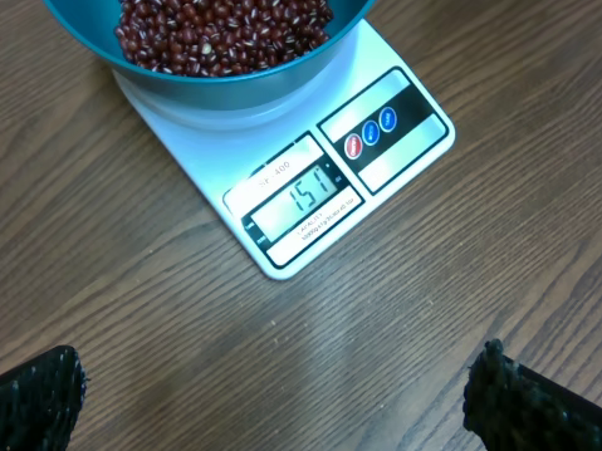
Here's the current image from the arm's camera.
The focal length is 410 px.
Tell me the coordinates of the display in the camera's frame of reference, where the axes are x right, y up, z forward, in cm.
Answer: 0.8, 1.6, 24.4
